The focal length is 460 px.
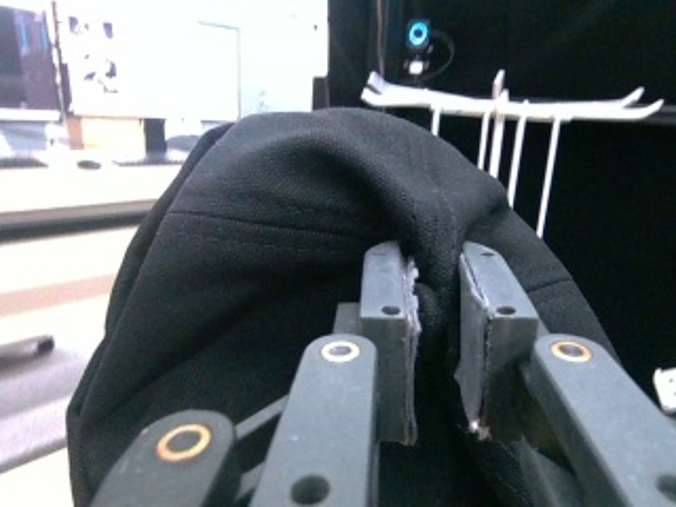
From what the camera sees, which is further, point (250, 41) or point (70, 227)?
point (250, 41)

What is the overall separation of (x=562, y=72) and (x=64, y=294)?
4.812 ft

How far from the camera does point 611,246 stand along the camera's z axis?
1.159 m

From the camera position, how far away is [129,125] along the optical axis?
5.811 feet

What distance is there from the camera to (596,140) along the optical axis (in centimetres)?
112.4

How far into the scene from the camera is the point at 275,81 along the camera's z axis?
77.37 inches

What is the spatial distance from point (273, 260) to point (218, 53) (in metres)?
1.884

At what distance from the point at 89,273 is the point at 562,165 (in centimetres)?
135.1

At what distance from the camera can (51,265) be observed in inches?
50.05

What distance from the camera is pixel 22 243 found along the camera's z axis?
44.19 inches

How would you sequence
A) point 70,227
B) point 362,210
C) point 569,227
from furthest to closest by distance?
point 569,227 → point 70,227 → point 362,210

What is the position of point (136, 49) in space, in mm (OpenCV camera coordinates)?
(-697, -711, 1664)

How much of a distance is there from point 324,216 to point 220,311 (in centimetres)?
4.1

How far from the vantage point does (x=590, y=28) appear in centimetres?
108.6

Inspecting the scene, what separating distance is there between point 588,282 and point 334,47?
105.5 centimetres

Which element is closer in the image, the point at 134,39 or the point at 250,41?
the point at 134,39

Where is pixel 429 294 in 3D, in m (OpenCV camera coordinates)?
(0.022, 0.010, 0.110)

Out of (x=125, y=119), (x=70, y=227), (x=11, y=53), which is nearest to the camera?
(x=70, y=227)

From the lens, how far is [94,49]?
63.14 inches

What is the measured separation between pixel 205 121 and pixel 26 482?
1.562 m

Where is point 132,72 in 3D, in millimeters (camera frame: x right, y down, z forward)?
(-716, -634, 1678)

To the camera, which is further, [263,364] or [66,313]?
[66,313]

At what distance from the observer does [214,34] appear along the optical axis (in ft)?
5.806
